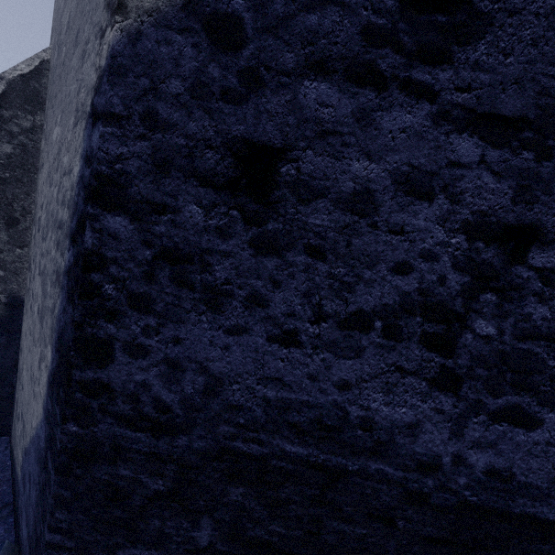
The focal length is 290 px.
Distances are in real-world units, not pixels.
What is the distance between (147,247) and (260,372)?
928mm

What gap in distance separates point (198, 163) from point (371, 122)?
90 centimetres

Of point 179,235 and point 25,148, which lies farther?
point 25,148

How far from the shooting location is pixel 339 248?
4.97 ft

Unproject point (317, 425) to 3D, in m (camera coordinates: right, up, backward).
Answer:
(0.22, -0.83, -1.65)

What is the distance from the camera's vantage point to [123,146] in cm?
155

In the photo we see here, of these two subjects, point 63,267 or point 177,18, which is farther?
point 63,267

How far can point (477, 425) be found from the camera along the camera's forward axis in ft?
5.15

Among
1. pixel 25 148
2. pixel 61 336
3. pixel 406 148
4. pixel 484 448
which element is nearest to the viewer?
pixel 406 148

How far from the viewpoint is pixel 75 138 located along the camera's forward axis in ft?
6.69

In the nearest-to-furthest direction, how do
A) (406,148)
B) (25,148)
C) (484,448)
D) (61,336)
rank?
(406,148) < (484,448) < (61,336) < (25,148)

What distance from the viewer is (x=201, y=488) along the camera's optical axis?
1774 millimetres

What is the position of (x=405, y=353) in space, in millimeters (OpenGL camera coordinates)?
(677, -404, -1556)

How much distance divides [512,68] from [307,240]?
4.02ft

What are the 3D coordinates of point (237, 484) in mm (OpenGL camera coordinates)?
(-234, -1222, -1748)

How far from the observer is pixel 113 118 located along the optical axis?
154cm

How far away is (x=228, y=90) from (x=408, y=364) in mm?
1696

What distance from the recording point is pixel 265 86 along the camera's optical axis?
57.0 inches

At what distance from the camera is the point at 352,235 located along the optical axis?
1502mm

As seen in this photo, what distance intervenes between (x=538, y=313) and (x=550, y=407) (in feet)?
1.65

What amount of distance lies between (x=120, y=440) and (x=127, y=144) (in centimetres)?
171

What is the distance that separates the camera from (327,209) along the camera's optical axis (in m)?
1.50

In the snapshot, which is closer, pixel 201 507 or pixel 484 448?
pixel 484 448
